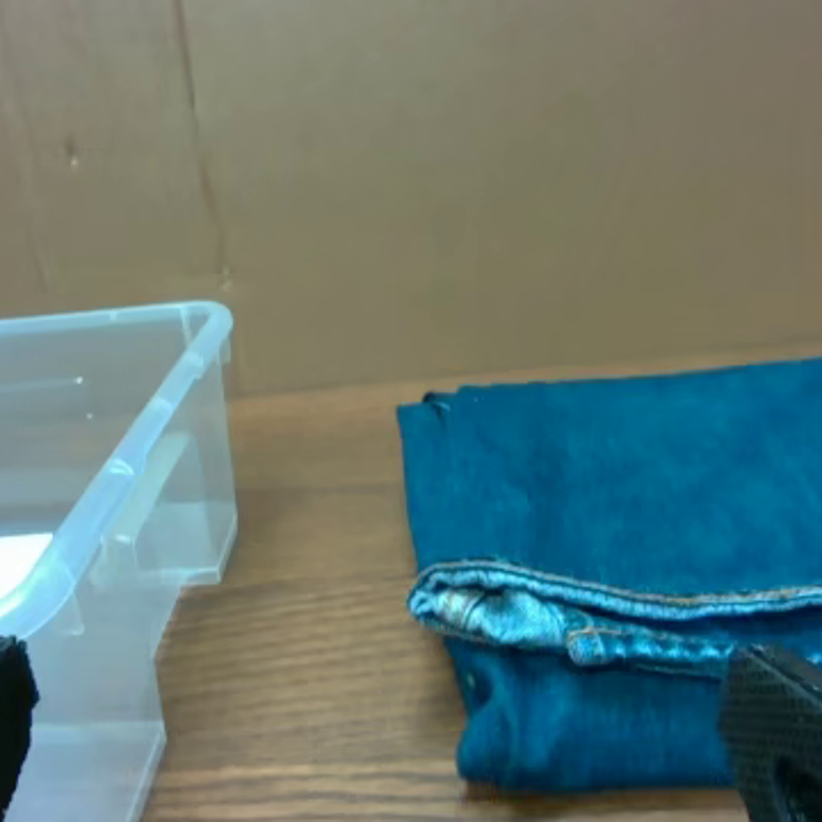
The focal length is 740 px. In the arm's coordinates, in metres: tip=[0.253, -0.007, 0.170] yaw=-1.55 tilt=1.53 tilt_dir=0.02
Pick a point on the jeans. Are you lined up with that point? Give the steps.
Jeans: pixel (804, 505)
Where the gripper would land if it went straight down: below the image
Error right in the image: about 0.180 m
Error up in the image: about 0.210 m
Image right, in the arm's axes = (cos(yaw), sin(yaw)) = (cos(-1.55), sin(-1.55)) = (0.021, -1.000)
Image up, in the arm's axes = (-sin(yaw), cos(yaw)) = (1.000, 0.021)
Move = error right * image right + error up * image up = 0.180 * (0.021, -1.000) + 0.210 * (1.000, 0.021) = (0.214, -0.176) m
Target = tip + move = (0.253, -0.007) + (0.214, -0.176) = (0.467, -0.183) m
Distance to move = sqrt(0.214^2 + (-0.176)^2) = 0.277 m
Lined up (within 0.02 m)? 0.277 >= 0.02, so no
